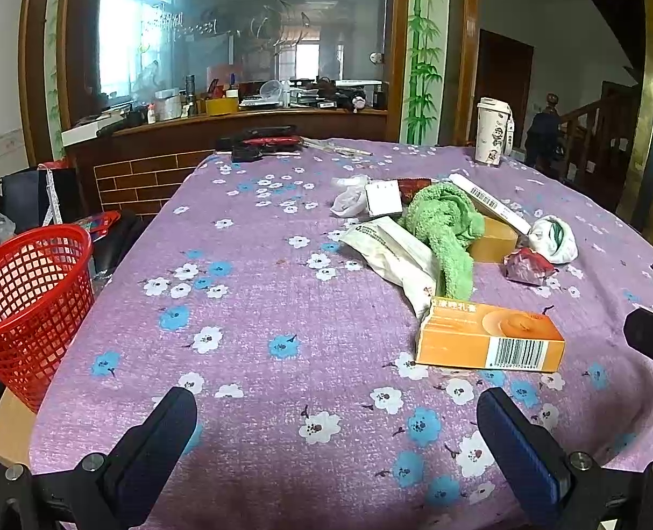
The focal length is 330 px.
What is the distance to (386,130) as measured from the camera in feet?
3.421

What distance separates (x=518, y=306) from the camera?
0.867ft

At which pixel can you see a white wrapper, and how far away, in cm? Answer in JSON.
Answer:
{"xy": [394, 253], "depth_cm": 29.4}

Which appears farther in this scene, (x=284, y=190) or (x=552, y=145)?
(x=552, y=145)

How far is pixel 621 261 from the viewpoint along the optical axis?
0.360 m

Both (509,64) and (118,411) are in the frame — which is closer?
(118,411)

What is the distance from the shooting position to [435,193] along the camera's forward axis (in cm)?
31.3

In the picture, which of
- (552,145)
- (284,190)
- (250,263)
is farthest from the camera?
(552,145)

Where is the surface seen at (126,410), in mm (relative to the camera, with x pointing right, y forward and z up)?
(-122, 158, -84)

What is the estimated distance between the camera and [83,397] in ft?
0.528

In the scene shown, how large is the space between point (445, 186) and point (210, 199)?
33.5cm

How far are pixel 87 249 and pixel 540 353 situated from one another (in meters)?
0.403

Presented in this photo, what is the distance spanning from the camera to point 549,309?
0.845 ft

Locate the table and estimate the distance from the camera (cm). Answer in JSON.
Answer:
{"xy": [254, 313], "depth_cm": 25.1}

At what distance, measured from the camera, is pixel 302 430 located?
0.512ft

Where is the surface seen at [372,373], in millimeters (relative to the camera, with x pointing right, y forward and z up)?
(29, 201, -69)

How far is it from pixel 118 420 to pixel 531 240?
0.431 m

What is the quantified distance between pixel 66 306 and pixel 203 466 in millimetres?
220

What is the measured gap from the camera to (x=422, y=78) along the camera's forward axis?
3.534ft
